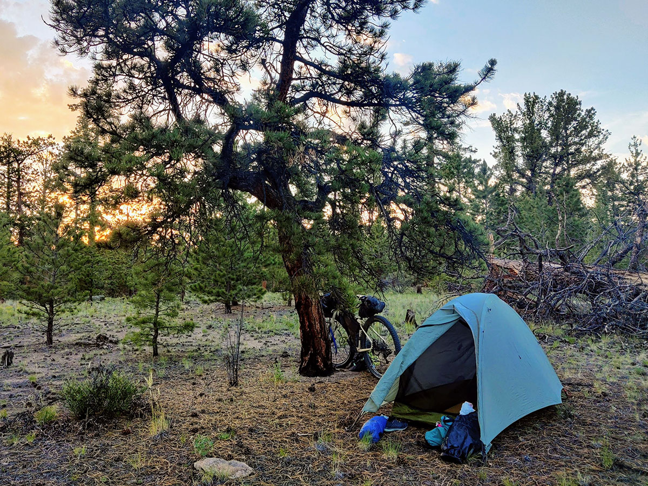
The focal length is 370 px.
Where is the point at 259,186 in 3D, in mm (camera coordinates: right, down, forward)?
(-941, -831, 5371)

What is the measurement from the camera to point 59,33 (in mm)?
4230

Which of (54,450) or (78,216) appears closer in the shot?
(54,450)

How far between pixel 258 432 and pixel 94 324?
36.1 feet

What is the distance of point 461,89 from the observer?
516 cm

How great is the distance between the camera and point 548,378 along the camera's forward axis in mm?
4336

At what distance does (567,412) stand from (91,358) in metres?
8.44

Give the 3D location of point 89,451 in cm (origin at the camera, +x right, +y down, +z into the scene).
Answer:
(-224, 199, 351)

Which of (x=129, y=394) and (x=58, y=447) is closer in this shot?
(x=58, y=447)

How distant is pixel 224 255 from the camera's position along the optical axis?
38.0ft

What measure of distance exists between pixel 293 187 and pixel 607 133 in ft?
91.2

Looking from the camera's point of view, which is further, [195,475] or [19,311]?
[19,311]

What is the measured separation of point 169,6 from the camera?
4238 millimetres

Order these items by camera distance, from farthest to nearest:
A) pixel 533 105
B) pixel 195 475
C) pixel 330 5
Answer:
pixel 533 105
pixel 330 5
pixel 195 475

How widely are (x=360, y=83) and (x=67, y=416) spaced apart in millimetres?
5741

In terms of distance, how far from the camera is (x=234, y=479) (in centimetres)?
300

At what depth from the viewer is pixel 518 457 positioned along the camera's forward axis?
336cm

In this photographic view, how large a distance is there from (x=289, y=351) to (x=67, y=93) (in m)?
6.05

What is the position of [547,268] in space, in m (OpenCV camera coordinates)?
(5.19, 0.60, 8.55)

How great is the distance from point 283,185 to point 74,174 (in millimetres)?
2472

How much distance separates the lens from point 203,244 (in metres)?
5.69

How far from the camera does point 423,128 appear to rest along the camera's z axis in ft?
17.7

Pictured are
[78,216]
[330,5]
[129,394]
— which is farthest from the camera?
[78,216]
